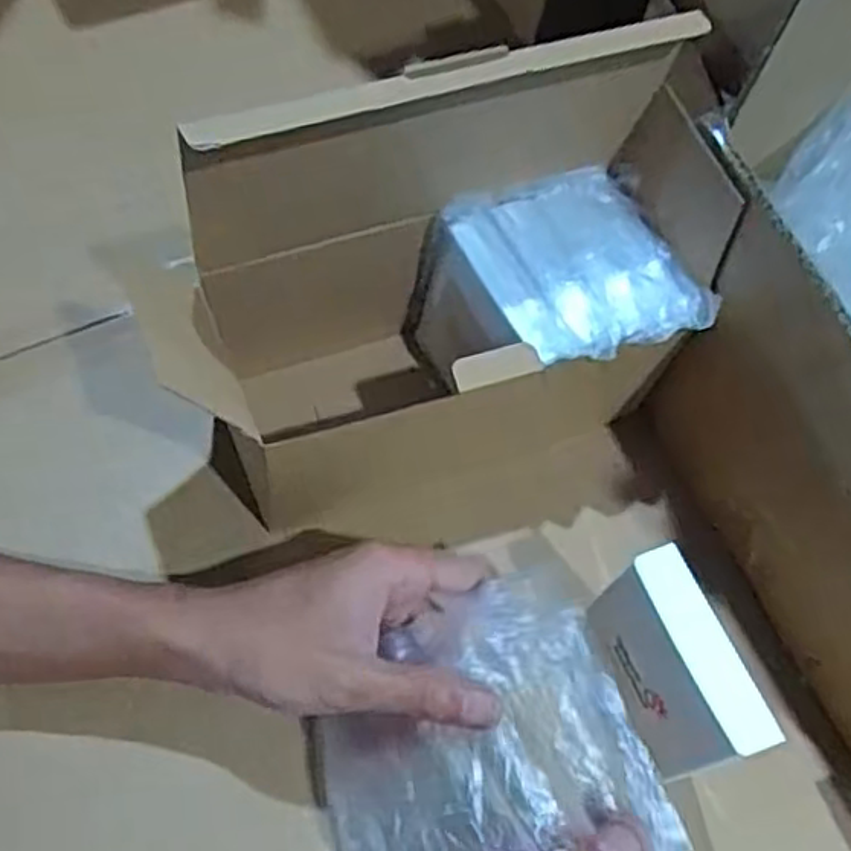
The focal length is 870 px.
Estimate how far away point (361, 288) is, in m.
0.345
